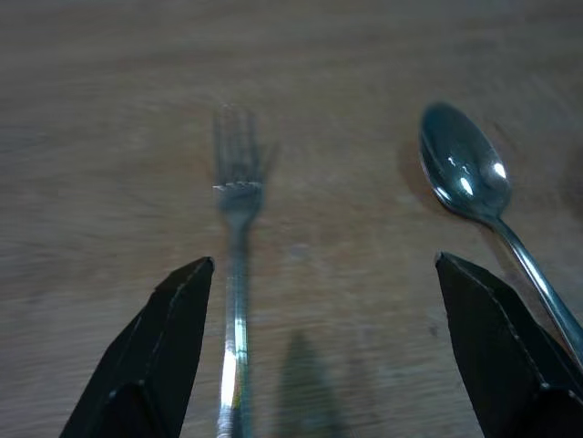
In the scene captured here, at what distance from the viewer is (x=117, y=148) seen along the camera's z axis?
229 millimetres

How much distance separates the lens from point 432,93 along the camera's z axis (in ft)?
0.802

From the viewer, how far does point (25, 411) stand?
5.61 inches

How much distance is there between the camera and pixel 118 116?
0.249 meters

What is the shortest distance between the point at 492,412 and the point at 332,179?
5.62 inches

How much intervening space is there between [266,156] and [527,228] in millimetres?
141

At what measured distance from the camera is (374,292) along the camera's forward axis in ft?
0.535

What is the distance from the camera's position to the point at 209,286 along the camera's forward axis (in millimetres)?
103

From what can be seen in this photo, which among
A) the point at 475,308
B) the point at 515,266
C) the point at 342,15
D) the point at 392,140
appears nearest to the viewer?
the point at 475,308

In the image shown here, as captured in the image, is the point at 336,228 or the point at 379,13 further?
the point at 379,13

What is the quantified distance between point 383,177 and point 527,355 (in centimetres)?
14.4

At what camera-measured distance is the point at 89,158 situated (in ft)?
0.739

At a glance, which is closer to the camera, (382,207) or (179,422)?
(179,422)

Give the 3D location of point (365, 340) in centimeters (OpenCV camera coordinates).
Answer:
(2.9, 4.9, 15.1)

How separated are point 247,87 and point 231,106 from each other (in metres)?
0.023

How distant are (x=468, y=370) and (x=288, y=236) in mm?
108

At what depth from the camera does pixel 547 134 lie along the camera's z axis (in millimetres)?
216

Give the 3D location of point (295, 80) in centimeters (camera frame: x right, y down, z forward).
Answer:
(0.0, -9.8, 26.1)

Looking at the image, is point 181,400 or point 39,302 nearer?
point 181,400

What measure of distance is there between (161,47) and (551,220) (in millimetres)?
297

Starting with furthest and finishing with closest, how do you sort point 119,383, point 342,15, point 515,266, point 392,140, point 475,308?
point 342,15 → point 392,140 → point 515,266 → point 475,308 → point 119,383

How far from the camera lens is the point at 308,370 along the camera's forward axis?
0.146 metres

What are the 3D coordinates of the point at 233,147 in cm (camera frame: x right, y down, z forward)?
(-3.7, -4.3, 22.3)
